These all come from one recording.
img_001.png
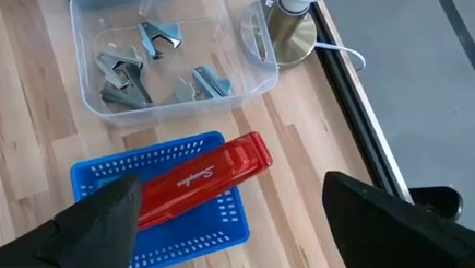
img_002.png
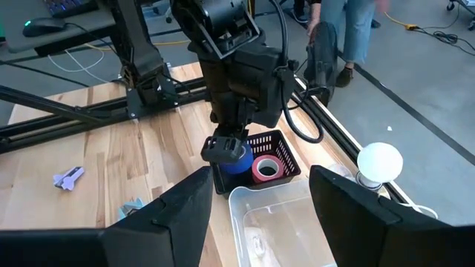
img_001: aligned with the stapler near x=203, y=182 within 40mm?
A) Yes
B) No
B) No
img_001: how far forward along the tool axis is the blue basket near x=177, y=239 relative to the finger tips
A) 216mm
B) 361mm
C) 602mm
A) 216mm
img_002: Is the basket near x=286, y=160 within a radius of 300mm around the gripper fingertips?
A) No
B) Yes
A) No
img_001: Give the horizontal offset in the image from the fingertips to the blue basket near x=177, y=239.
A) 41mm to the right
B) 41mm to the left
B) 41mm to the left
